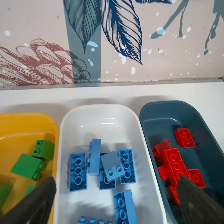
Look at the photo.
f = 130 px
What's the lateral misalignment of the white tub at pixel (98, 106) relative to the jaws, in cm?
=> left 3.6
How far does the teal tub at pixel (170, 104) sit from the gripper fingertips, in cm? Digits only.
=> 28.1
Would the gripper still be short of the white tub at pixel (98, 106) after advancing 9.6 centimetres in the direction it points?
=> yes
